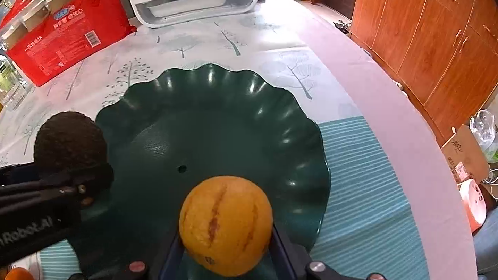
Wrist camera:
[request] Which direction word would mislead someone about where the yellow-orange striped melon is relative to the avocado, right or left?
[reply] left
[request] After mirroring the image top-to-bottom, which would appear higher, the avocado or the yellow-orange striped melon?
[reply] the yellow-orange striped melon
[request] Between the avocado and the yellow-orange striped melon, which would max() with key set to pixel x return, the avocado or the yellow-orange striped melon?
[reply] the yellow-orange striped melon
